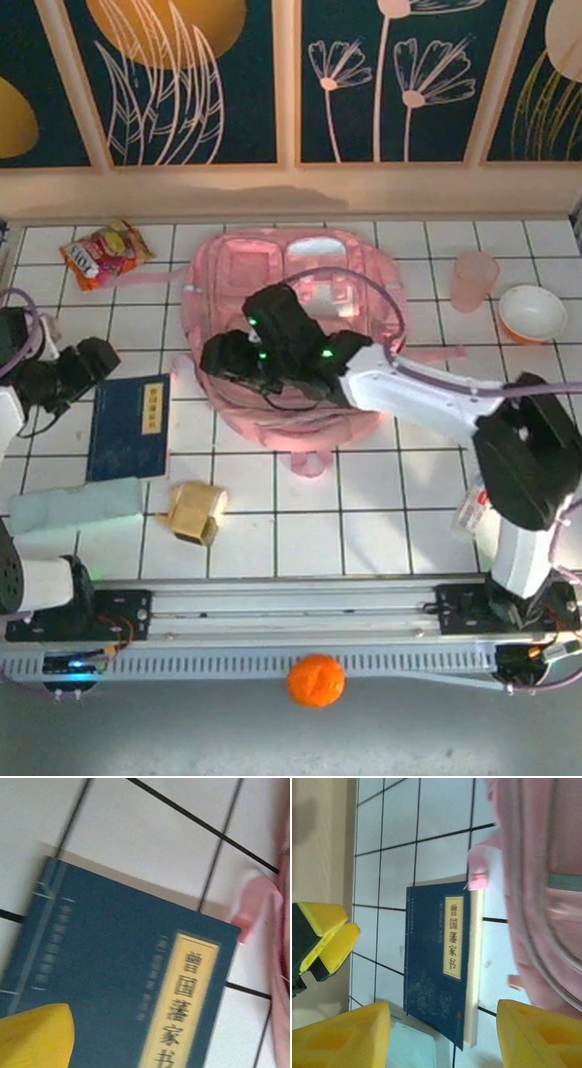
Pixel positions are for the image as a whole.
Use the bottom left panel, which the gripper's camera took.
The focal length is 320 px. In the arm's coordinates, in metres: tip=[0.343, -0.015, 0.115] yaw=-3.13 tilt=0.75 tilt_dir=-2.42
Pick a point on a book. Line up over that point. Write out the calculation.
Book: pixel (113, 983)
Where the gripper would land: (85, 966)
Offset right in the image ~ 0.016 m
Offset up in the image ~ -0.011 m
Image right, in the arm's axes = (cos(yaw), sin(yaw)) = (cos(-3.13), sin(-3.13)) = (-1.000, -0.012)
Image up, in the arm's axes = (-sin(yaw), cos(yaw)) = (0.012, -1.000)
Move = offset right * image right + offset up * image up = 0.016 * (-1.000, -0.012) + (-0.011) * (0.012, -1.000) = (-0.016, 0.011) m
Target = tip + move = (0.343, -0.015) + (-0.016, 0.011) = (0.327, -0.004) m
Length of the move = sqrt((-0.016)**2 + 0.011**2) = 0.019 m
Lined up already (within 0.02 m)? 0.019 < 0.02, so yes
